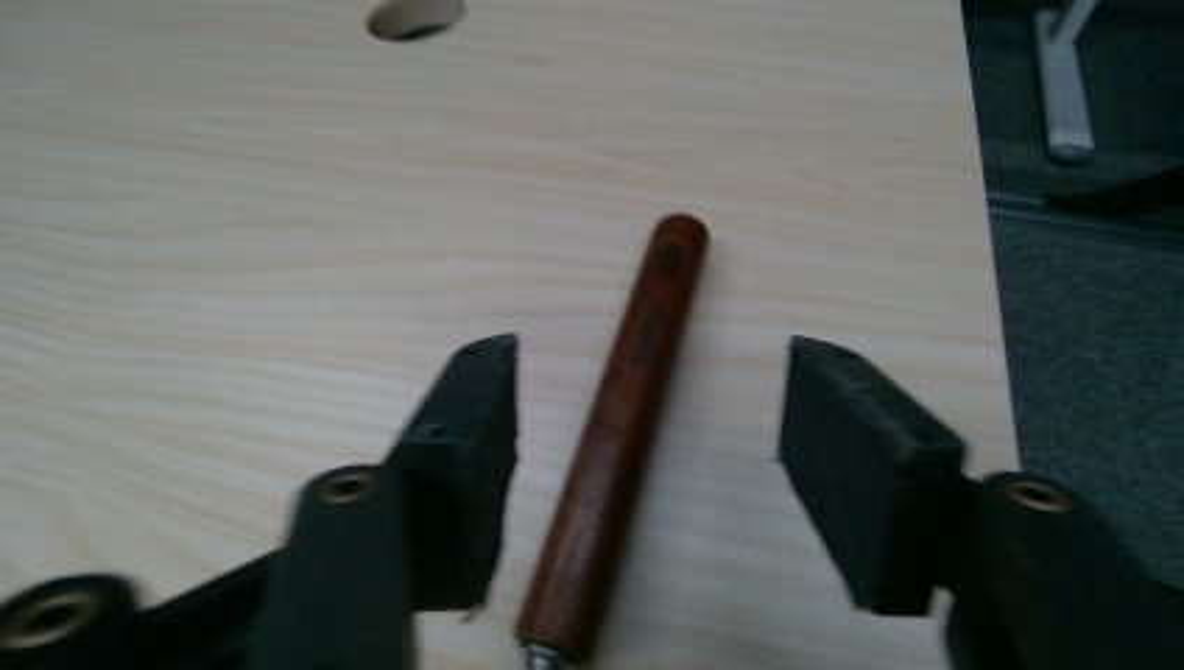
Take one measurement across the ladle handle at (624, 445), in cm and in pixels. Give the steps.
Real size ≈ 1.6 cm
Opposite edges: (584, 433), (648, 452)
Size in pixels = √((648 − 584)² + (452 − 433)²) = 67 px
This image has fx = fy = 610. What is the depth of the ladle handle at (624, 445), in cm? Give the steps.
Depth = focal length × real size ÷ size in pixels = 610 × 1.6 ÷ 67 = 14.6 cm
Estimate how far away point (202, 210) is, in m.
0.224
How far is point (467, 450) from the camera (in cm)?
7.2
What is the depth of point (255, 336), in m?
0.189
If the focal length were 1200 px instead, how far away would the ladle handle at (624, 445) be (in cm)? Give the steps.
Depth = focal length × real size ÷ size in pixels = 1200 × 1.6 ÷ 67 = 28.7 cm
